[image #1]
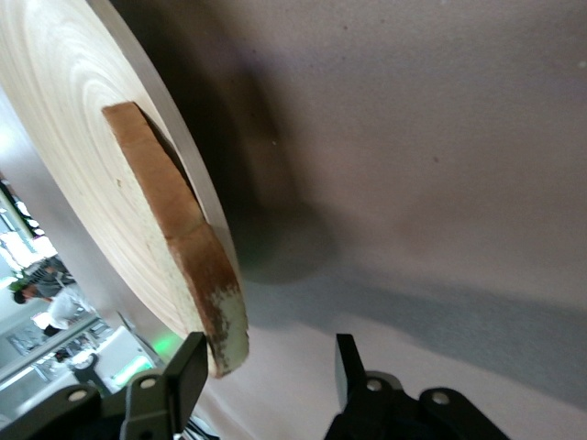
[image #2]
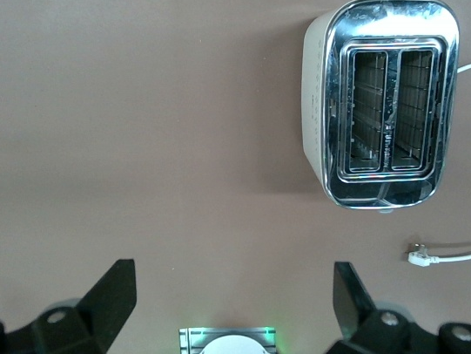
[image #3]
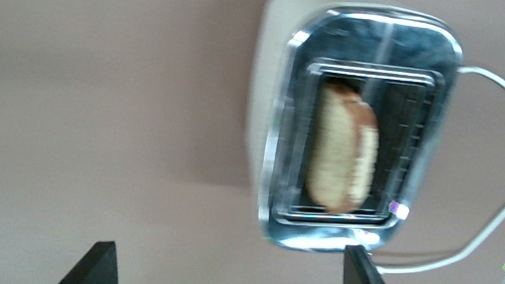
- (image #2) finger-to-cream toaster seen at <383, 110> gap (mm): 306
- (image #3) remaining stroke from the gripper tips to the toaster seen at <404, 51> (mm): 152
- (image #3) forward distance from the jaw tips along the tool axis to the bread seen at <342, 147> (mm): 152
